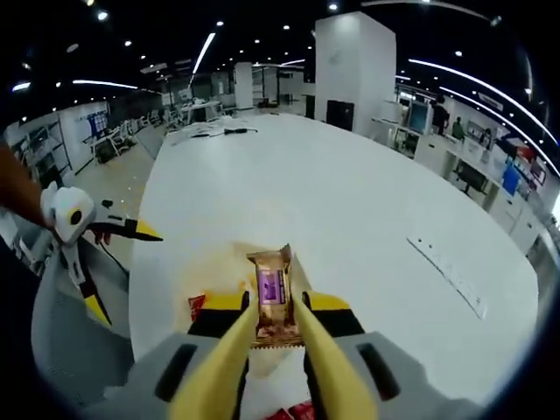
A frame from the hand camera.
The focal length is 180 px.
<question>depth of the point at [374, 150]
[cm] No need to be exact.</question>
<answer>About 83 cm.</answer>
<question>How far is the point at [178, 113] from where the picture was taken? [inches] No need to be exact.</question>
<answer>About 183 in.</answer>
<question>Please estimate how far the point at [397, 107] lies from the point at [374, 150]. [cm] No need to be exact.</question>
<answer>About 182 cm.</answer>
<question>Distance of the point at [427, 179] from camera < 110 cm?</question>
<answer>Yes.</answer>
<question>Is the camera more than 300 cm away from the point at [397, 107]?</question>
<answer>No.</answer>
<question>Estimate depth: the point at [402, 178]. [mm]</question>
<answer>About 582 mm.</answer>
